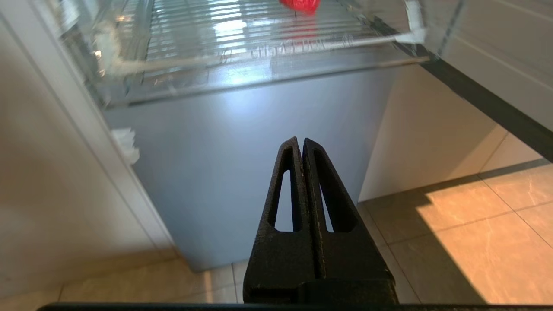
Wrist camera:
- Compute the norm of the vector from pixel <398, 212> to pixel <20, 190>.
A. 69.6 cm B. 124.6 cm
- B
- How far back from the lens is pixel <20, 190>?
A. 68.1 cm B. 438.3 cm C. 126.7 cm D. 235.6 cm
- A
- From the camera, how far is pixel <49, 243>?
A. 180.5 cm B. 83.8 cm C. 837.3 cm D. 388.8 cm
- B
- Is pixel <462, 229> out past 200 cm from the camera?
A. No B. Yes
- A
